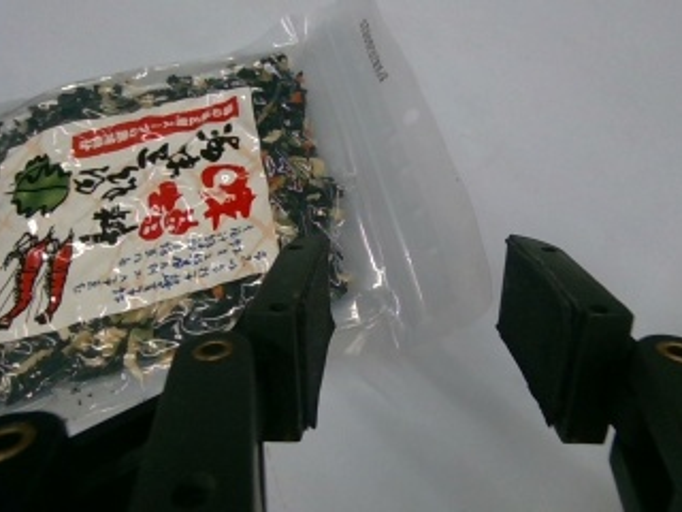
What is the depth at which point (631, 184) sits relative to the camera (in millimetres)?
199

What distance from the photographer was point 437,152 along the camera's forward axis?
21.8 cm

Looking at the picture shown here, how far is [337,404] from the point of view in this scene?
17.1 centimetres

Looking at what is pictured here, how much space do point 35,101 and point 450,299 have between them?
9.15 inches

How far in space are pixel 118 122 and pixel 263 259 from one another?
0.106 metres

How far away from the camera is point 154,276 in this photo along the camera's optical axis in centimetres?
18.7

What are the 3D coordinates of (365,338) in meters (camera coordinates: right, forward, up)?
(0.010, 0.182, -0.032)

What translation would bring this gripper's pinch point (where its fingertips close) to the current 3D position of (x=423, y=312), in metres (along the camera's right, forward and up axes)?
(0.016, 0.072, -0.014)

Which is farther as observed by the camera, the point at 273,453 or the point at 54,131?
the point at 54,131

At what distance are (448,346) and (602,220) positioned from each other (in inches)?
3.51

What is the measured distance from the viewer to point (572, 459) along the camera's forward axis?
154 millimetres

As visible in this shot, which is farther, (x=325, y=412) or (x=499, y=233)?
(x=499, y=233)

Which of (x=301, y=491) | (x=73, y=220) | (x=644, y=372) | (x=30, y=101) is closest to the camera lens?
(x=644, y=372)

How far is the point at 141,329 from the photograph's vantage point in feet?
0.582

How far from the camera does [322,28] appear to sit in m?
0.264

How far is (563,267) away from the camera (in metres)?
0.085

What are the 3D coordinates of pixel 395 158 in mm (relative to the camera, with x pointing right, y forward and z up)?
(26, 219, 46)

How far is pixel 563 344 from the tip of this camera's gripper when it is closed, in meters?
0.042

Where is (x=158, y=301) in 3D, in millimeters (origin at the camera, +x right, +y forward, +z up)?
(-69, 182, -18)

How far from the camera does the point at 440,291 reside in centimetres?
18.7

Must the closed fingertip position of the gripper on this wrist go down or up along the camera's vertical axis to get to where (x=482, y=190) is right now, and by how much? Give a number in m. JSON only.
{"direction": "up", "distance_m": 0.038}

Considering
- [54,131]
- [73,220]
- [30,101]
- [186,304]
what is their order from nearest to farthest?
[186,304] < [73,220] < [54,131] < [30,101]

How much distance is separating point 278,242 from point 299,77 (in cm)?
10.5

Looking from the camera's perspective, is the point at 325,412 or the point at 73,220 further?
the point at 73,220

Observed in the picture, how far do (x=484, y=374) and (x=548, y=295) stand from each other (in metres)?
0.097

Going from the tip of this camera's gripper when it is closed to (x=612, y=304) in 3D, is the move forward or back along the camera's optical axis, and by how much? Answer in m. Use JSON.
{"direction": "back", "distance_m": 0.038}

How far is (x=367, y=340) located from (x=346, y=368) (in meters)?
0.013
